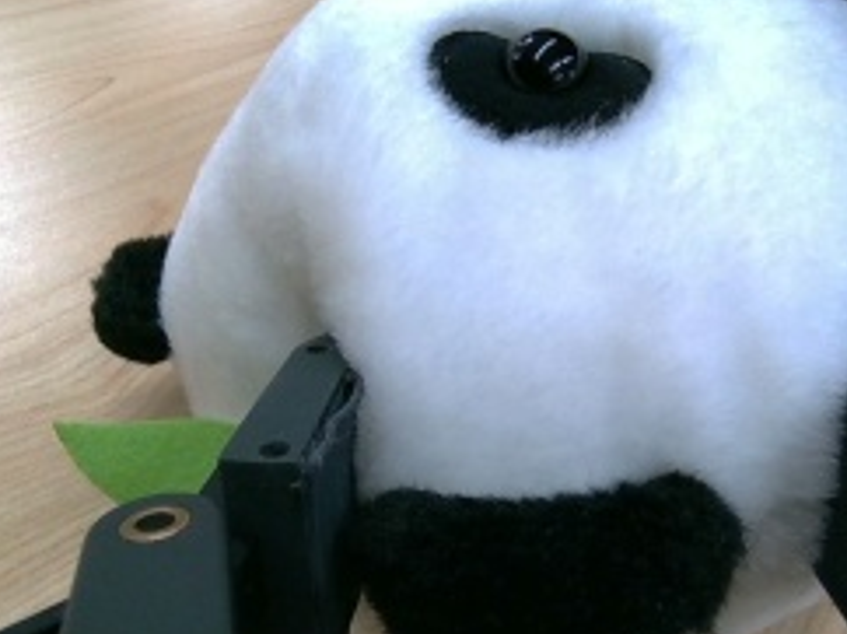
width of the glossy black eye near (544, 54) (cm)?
~1.0 cm
